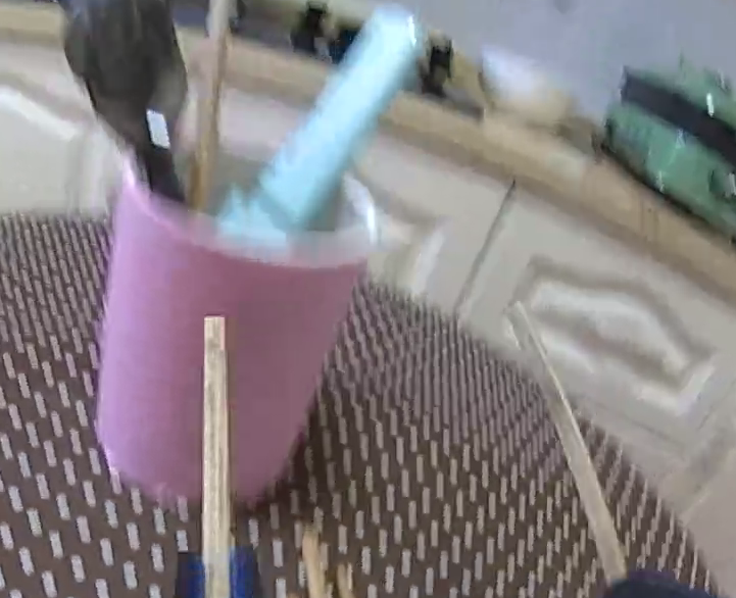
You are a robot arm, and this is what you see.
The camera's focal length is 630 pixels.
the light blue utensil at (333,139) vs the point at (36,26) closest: the light blue utensil at (333,139)
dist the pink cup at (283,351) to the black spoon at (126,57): 3.9 inches
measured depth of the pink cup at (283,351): 7.1 inches
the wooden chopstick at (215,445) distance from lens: 5.4 inches
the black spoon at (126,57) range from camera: 6.6 inches
